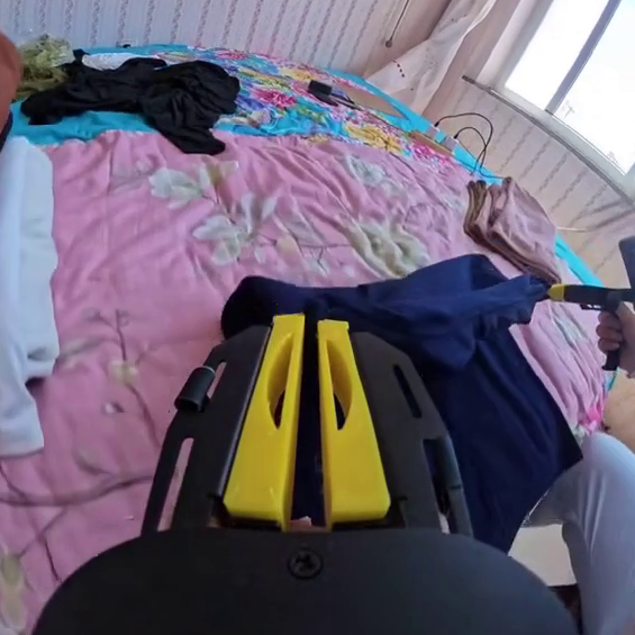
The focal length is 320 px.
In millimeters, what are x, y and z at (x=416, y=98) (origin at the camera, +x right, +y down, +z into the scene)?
(705, -1561, 1879)

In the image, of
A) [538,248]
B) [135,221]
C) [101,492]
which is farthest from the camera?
[538,248]

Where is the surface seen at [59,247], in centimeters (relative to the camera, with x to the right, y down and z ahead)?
(-33.7, -9.0, 32.6)

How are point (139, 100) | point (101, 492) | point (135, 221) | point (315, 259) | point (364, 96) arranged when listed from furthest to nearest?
1. point (364, 96)
2. point (139, 100)
3. point (315, 259)
4. point (135, 221)
5. point (101, 492)

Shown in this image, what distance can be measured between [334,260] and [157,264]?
0.870 feet

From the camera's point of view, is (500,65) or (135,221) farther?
(500,65)

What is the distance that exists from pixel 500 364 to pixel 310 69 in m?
1.85

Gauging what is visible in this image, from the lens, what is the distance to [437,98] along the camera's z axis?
6.208 ft

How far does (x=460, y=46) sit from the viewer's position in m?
1.57

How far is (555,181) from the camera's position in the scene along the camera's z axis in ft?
4.81

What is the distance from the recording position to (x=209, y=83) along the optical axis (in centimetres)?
74.8

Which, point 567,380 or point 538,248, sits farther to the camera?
point 538,248

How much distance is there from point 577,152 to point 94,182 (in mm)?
2191

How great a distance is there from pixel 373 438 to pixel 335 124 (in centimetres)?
107.6

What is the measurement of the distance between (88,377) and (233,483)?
0.28 meters

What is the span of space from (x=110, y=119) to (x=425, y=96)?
7.029 ft

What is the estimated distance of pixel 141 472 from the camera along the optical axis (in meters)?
0.23

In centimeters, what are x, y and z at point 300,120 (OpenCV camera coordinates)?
(-5.3, -60.8, 87.2)

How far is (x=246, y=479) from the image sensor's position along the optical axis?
0.07 metres

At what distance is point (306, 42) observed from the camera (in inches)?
59.28

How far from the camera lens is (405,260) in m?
0.57

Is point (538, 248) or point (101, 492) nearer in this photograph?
point (101, 492)

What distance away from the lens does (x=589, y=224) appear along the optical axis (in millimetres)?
1358
